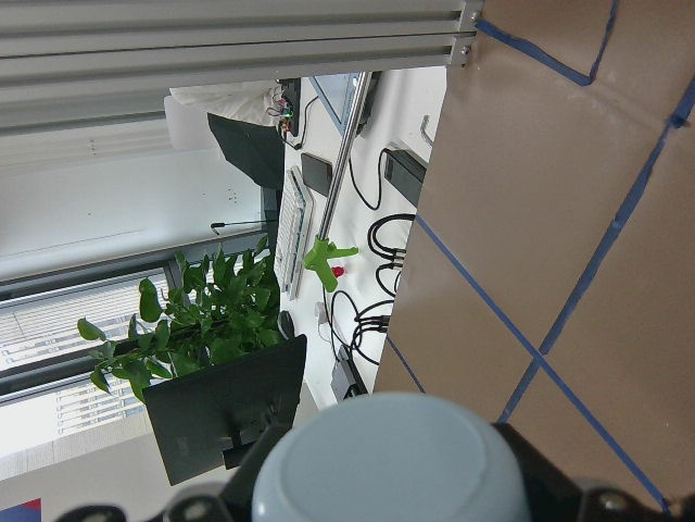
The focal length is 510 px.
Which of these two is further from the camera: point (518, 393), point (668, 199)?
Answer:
Point (518, 393).
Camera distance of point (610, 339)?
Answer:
Approximately 16.4 inches.
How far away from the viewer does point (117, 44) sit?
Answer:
Approximately 13.6 inches.
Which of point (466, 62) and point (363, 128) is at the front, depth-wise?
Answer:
Point (466, 62).
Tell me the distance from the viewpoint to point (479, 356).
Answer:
Approximately 23.3 inches.
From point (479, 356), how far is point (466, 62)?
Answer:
Approximately 12.7 inches.
